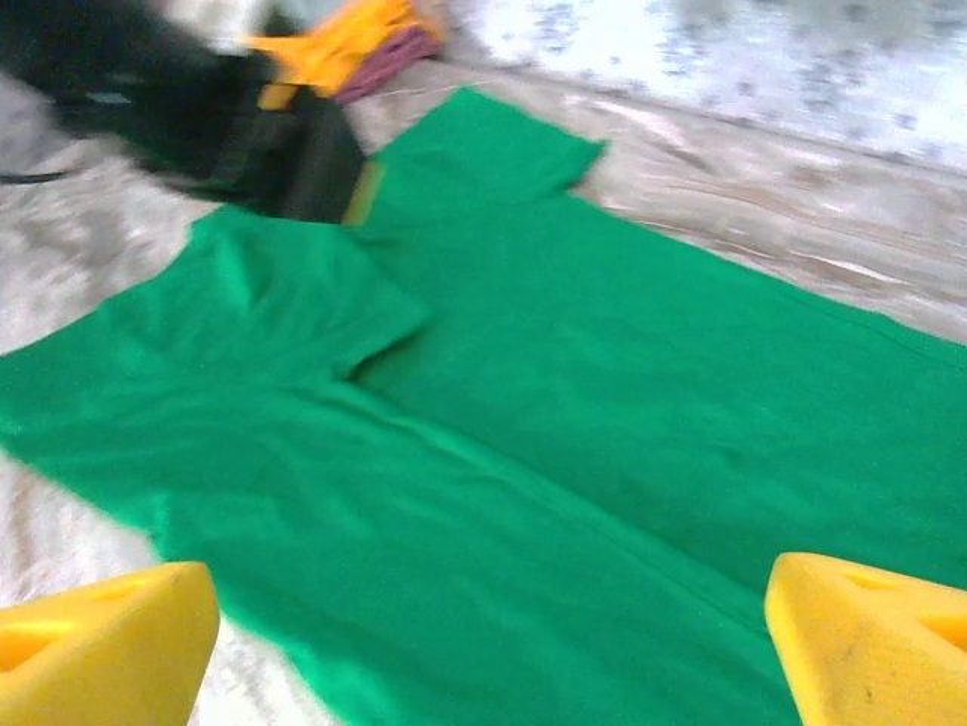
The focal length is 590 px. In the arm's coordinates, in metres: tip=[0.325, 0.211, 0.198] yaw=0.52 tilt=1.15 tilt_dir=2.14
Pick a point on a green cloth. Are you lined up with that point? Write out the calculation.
Green cloth: at (574, 394)
Where the gripper would land, going straight down: below the image
Offset right in the image ≈ 0.028 m
Offset up in the image ≈ 0.162 m
Image right, in the arm's axes = (cos(yaw), sin(yaw)) = (cos(0.52), sin(0.52)) = (0.868, 0.497)
Image up, in the arm's axes = (-sin(yaw), cos(yaw)) = (-0.497, 0.868)
Move = offset right × image right + offset up × image up = 0.028 × (0.868, 0.497) + 0.162 × (-0.497, 0.868) = (-0.056, 0.155) m
Target = tip + move = (0.325, 0.211) + (-0.056, 0.155) = (0.269, 0.366) m
Distance to move = √((-0.056)² + 0.155²) = 0.165 m
Lined up (within 0.02 m)? 0.165 ≥ 0.02, so no
